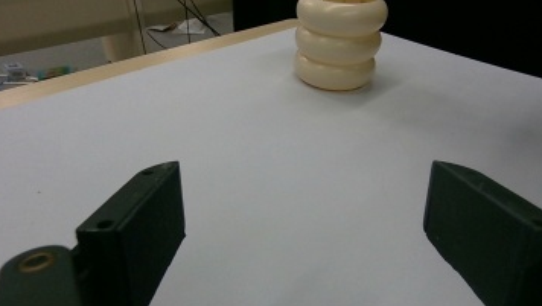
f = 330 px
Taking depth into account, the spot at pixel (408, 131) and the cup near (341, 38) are 0.123 metres apart.
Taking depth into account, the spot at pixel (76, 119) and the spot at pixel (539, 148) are 0.467 metres apart.
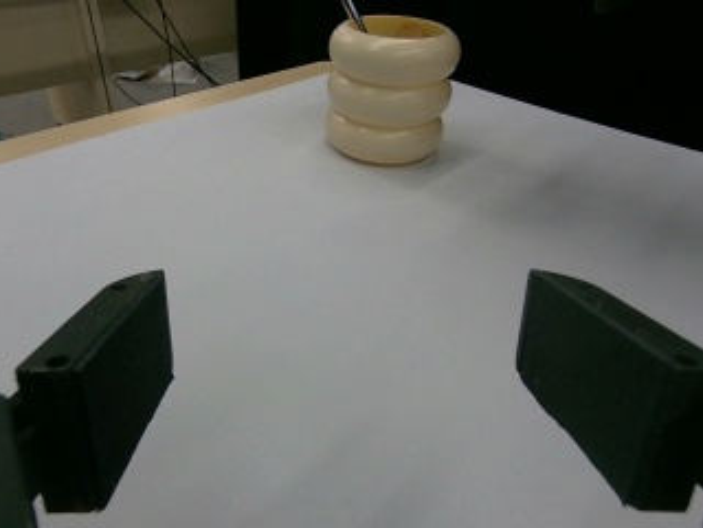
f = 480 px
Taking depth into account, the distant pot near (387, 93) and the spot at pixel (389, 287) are 0.163 metres apart.
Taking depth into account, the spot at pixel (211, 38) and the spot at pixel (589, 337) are 1.873 metres apart.
